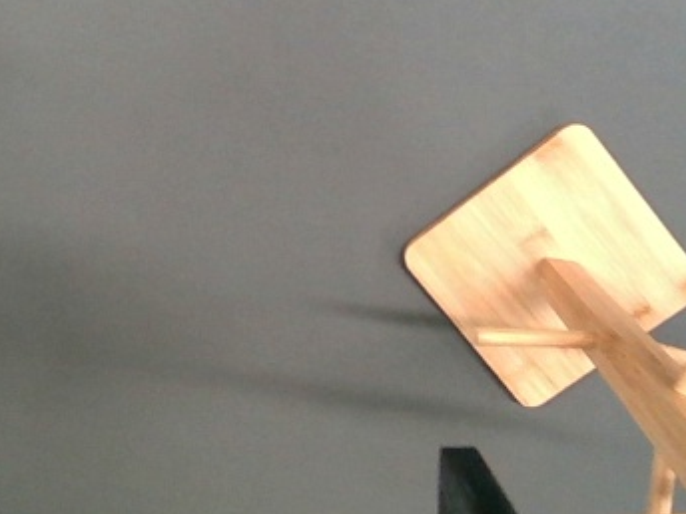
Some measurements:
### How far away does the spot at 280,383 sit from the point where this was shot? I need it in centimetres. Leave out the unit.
62.1

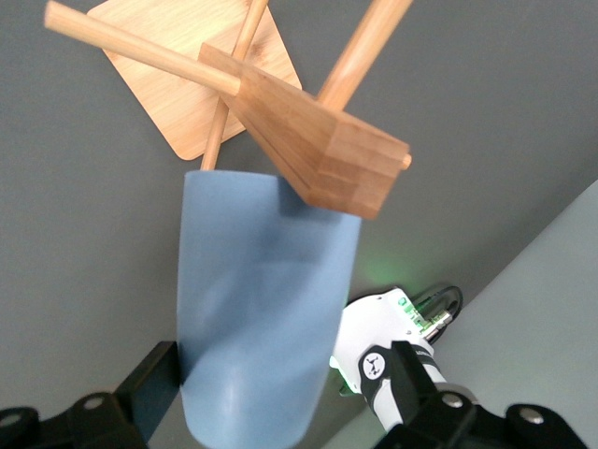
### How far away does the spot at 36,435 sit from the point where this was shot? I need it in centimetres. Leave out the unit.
9.8

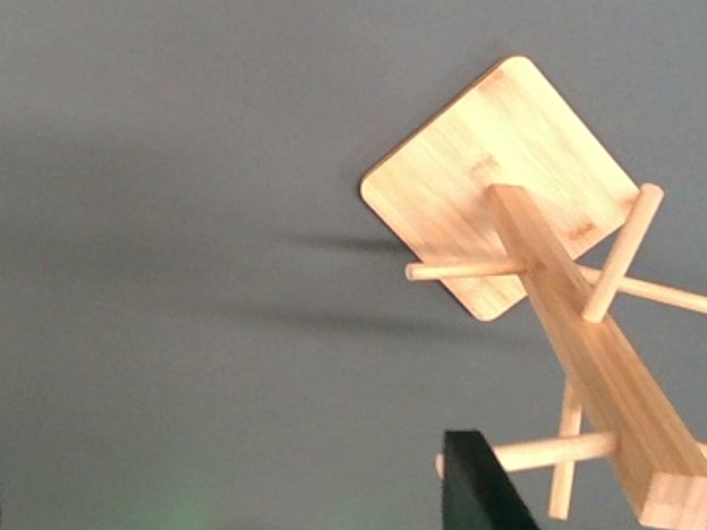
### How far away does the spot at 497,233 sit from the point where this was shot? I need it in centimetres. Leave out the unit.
56.3

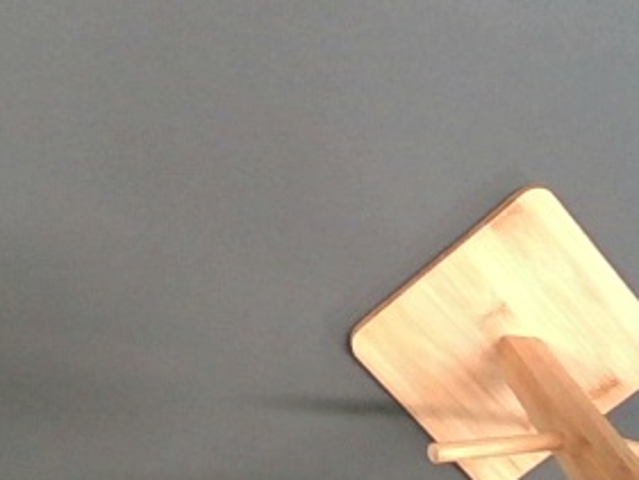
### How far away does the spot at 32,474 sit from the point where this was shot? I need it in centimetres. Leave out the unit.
60.4

